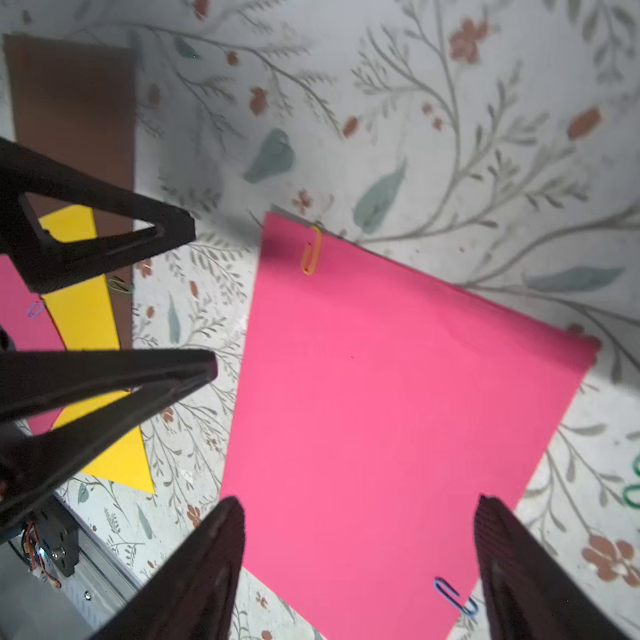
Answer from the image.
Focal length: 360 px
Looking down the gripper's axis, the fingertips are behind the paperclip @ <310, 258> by 10.0 cm.
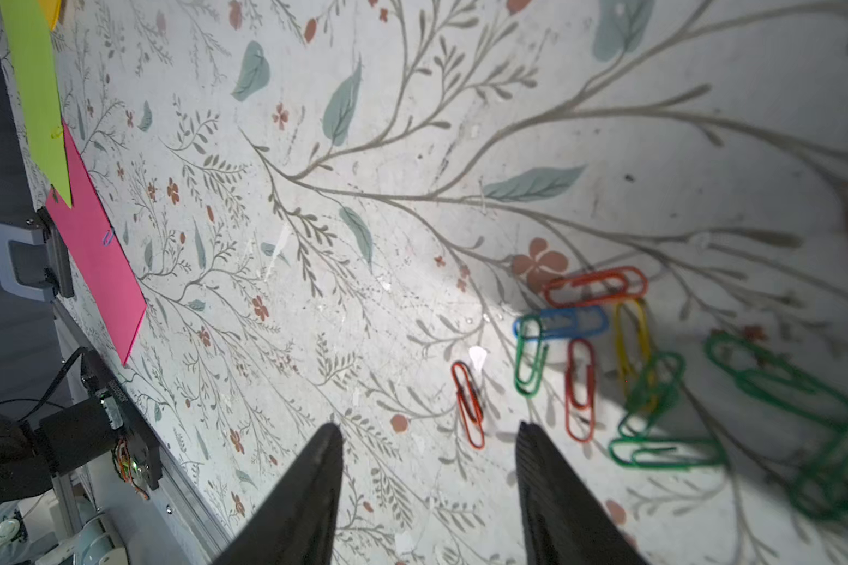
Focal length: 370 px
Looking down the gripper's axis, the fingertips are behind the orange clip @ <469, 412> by 2.9 cm.
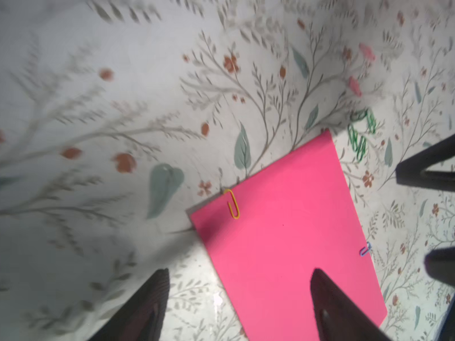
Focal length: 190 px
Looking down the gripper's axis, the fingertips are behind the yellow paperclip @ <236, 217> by 4.8 cm.
